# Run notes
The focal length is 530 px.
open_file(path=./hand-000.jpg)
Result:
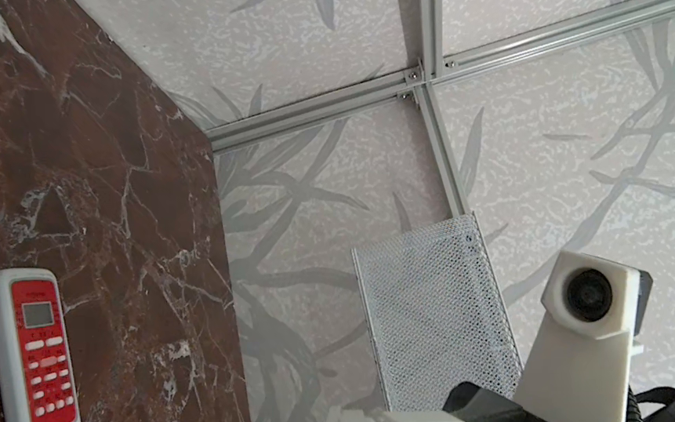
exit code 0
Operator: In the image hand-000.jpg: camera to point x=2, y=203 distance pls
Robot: Its depth is about 39 cm.
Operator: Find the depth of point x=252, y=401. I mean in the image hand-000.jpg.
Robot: It's roughly 81 cm from the lens.
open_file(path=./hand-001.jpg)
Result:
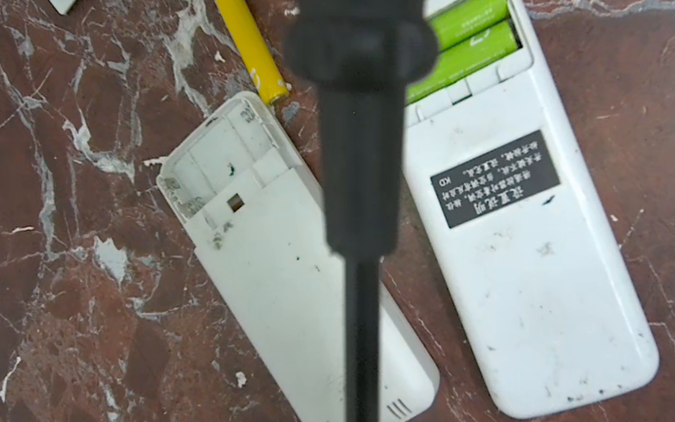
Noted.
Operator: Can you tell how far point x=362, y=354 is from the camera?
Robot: The depth is 6 cm.
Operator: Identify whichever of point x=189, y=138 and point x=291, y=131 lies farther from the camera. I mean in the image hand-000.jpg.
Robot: That would be point x=291, y=131.
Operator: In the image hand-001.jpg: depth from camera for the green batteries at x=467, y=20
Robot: The depth is 17 cm.
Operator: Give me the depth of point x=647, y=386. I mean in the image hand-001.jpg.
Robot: It's about 17 cm away.
